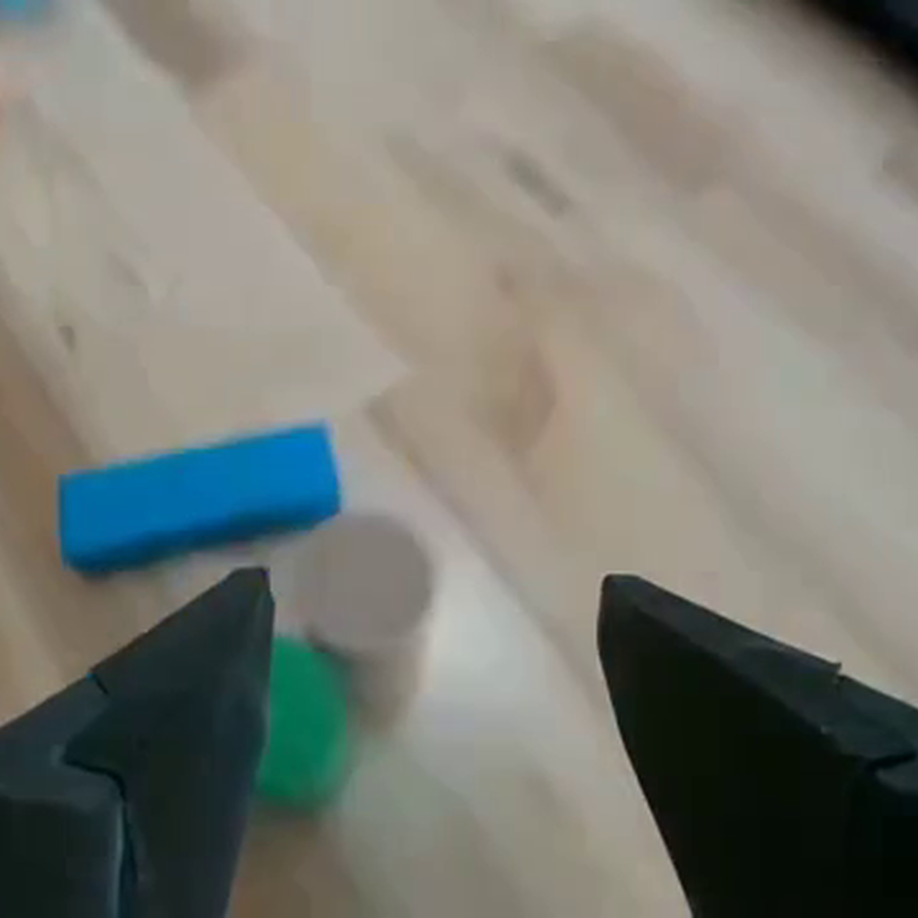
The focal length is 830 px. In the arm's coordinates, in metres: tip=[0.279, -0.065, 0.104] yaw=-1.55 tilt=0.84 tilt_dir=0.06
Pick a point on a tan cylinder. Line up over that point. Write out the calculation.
Tan cylinder: pixel (365, 592)
Where the gripper would land: (422, 743)
Error right in the picture ~ -0.013 m
Error up in the picture ~ 0.020 m
Picture right, in the arm's axes = (cos(yaw), sin(yaw)) = (cos(-1.55), sin(-1.55)) = (0.021, -1.000)
Picture up, in the arm's axes = (-sin(yaw), cos(yaw)) = (1.000, 0.021)
Move = error right * picture right + error up * picture up = -0.013 * (0.021, -1.000) + 0.020 * (1.000, 0.021) = (0.020, 0.013) m
Goal = tip + move = (0.279, -0.065) + (0.020, 0.013) = (0.299, -0.052) m
Length of the move = sqrt(0.020**2 + 0.013**2) = 0.024 m
Lined up already (within 0.02 m)? 0.024 >= 0.02, so no
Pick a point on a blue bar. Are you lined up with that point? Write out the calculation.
Blue bar: pixel (202, 493)
Where the gripper would land: (422, 743)
Error right in the picture ~ -0.059 m
Error up in the picture ~ 0.063 m
Picture right, in the arm's axes = (cos(yaw), sin(yaw)) = (cos(-1.55), sin(-1.55)) = (0.021, -1.000)
Picture up, in the arm's axes = (-sin(yaw), cos(yaw)) = (1.000, 0.021)
Move = error right * picture right + error up * picture up = -0.059 * (0.021, -1.000) + 0.063 * (1.000, 0.021) = (0.062, 0.060) m
Goal = tip + move = (0.279, -0.065) + (0.062, 0.060) = (0.341, -0.005) m
Length of the move = sqrt(0.062**2 + 0.060**2) = 0.086 m
Lined up (within 0.02 m)? 0.086 >= 0.02, so no
